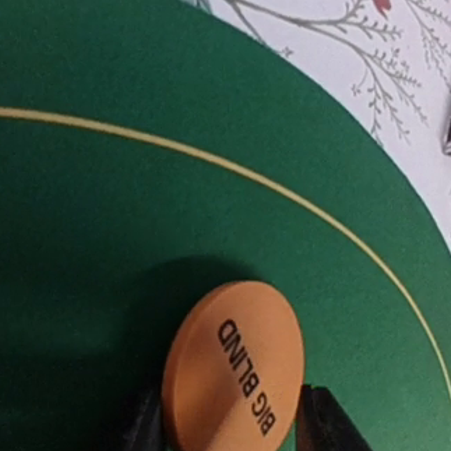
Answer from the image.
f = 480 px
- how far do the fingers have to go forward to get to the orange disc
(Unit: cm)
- 0.8 centimeters.
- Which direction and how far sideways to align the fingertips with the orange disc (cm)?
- 0.1 centimeters right.
